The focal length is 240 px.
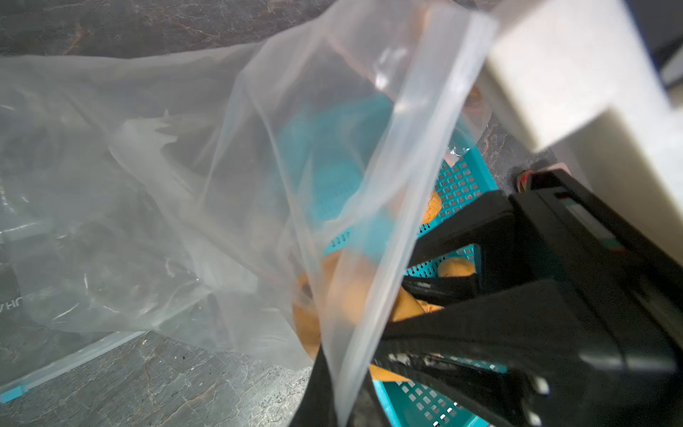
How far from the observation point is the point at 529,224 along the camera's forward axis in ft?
0.296

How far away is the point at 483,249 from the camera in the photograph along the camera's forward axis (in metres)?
0.110

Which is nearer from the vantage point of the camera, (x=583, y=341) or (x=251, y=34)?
(x=583, y=341)

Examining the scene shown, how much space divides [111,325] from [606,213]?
400 millimetres

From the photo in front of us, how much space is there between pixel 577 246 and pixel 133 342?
1.237 feet

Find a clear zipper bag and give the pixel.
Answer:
[185, 185]

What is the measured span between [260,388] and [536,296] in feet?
1.051

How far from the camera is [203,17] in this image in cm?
36.8

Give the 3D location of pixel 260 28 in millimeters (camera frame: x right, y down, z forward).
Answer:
(-132, -270, 391)

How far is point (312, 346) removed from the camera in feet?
0.403

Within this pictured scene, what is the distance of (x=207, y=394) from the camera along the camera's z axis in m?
0.269

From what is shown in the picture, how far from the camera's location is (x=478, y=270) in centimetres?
12.1

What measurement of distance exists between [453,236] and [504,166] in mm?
482

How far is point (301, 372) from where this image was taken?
300mm

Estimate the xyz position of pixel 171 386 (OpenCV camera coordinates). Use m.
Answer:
(-0.186, 0.188, 0.262)

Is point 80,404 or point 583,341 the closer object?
point 583,341

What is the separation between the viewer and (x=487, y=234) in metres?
0.105

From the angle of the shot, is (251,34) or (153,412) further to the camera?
(251,34)
